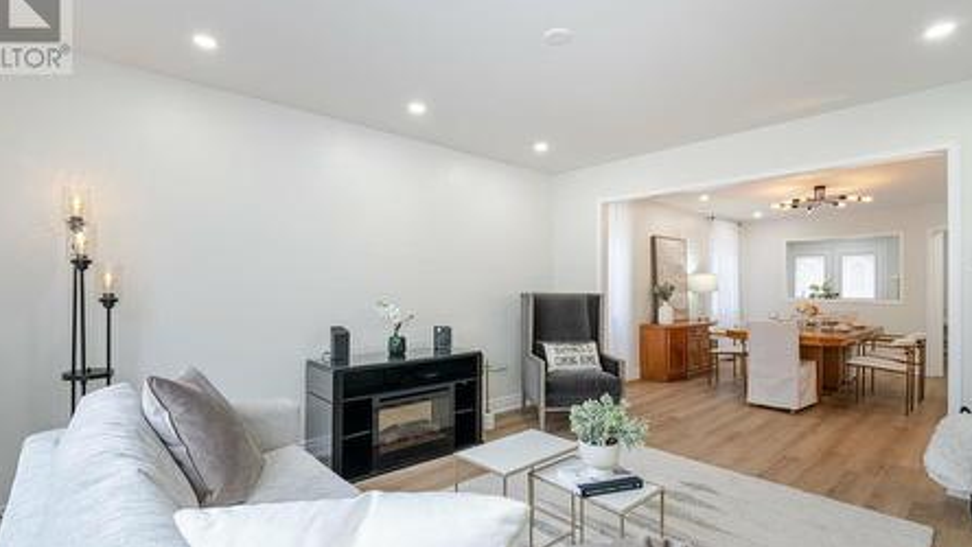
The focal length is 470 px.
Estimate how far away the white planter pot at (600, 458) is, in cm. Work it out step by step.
Edges: (578, 453), (621, 456)
True size ≈ 18.8 cm
Apparent size = √((621 − 578)² + (456 − 453)²) = 43 px
Depth = focal length × true size / apparent size = 470 × 18.8 / 43 = 205.5 cm
